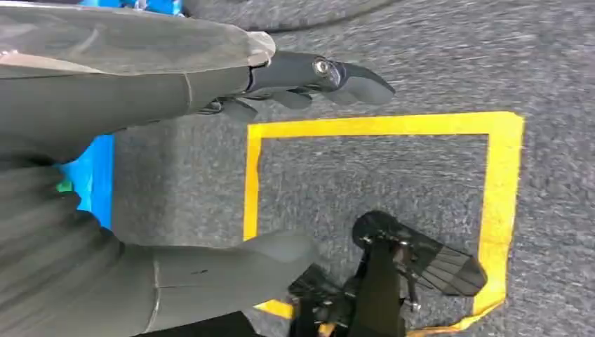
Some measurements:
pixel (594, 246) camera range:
14 centimetres.
